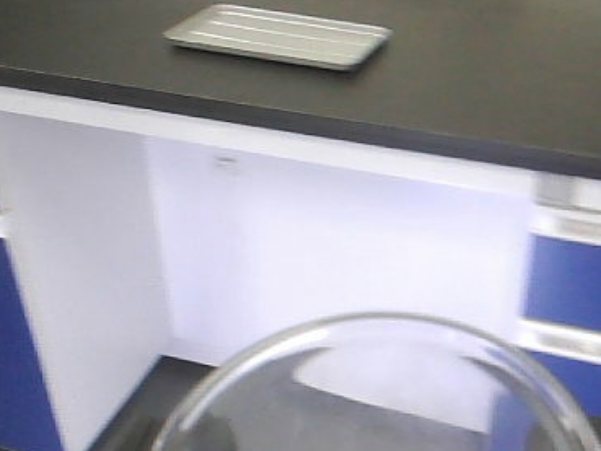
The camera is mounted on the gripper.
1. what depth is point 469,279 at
123.8 cm
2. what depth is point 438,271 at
125.6 cm
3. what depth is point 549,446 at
9.9 cm
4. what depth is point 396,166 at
81.9 cm
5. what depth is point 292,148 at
85.0 cm
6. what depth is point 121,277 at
135.0 cm
